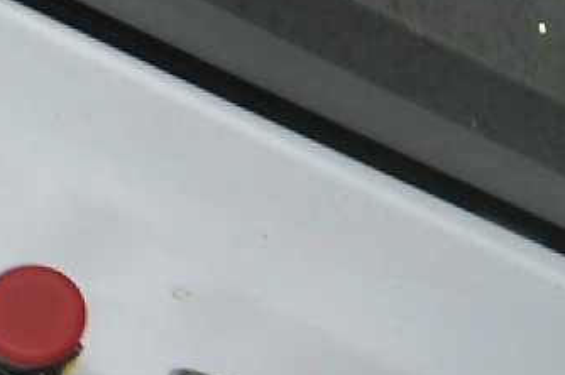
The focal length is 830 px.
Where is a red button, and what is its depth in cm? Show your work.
Position in the image: (31, 308)
Edge pixels: (31, 266), (31, 367)
Apparent size = 367 - 266 = 101 px
Physical size: about 3.6 cm
Depth = focal length * physical size / apparent size = 830 * 3.6 / 101 = 29.6 cm
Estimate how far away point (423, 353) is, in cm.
40.3
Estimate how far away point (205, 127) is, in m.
0.42
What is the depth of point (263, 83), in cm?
42.8
